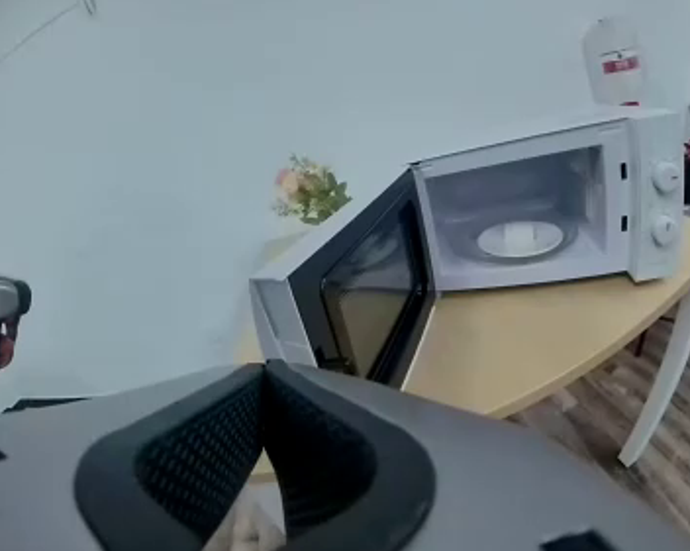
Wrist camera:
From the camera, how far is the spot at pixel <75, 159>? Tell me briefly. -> The depth of the spot at pixel <75, 159> is 88.2 centimeters.
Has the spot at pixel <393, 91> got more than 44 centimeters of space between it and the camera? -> Yes.
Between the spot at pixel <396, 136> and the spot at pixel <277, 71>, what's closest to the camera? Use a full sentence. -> Comparing how far the spot at pixel <396, 136> and the spot at pixel <277, 71> are from the camera, the nearer is the spot at pixel <277, 71>.
